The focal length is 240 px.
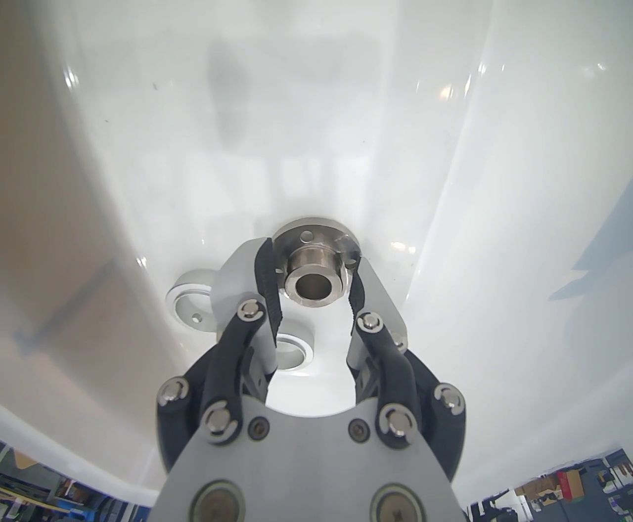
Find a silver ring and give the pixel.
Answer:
(292, 347)

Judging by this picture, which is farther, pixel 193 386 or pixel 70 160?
pixel 70 160

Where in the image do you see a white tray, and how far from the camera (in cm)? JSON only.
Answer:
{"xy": [495, 196], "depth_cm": 11.5}

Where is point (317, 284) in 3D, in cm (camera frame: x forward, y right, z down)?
(12.3, 0.5, 1.1)

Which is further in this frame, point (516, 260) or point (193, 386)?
point (516, 260)

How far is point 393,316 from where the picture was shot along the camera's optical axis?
9.5 centimetres

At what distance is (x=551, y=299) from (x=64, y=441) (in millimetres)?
296

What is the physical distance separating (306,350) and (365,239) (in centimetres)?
9.4

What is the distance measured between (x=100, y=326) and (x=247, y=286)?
0.095 metres

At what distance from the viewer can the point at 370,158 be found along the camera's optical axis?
0.352 feet

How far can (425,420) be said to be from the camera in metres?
0.067

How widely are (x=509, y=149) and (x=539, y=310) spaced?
0.412 feet

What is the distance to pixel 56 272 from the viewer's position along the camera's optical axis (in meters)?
0.098

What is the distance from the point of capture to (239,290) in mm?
96

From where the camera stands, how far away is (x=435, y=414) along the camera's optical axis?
0.213ft

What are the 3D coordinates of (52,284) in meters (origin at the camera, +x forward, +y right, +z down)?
(0.096, -0.112, 0.009)

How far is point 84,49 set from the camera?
0.084 m

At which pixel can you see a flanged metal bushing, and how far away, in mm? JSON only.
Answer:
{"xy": [312, 284], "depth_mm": 123}

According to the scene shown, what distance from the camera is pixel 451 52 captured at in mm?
84

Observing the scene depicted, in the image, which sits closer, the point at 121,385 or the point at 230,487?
the point at 230,487
